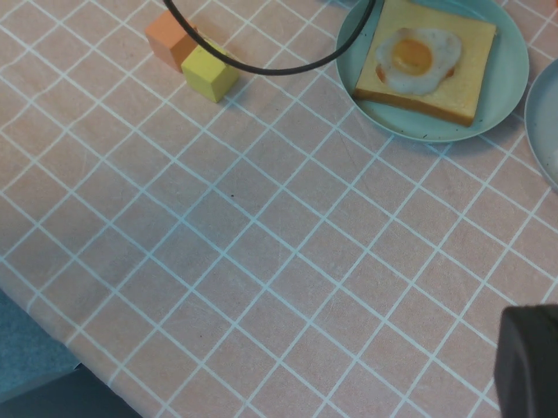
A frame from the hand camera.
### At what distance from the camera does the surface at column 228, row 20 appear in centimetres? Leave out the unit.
55

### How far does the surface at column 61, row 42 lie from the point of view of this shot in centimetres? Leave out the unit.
55

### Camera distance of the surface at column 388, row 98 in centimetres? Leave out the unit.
50

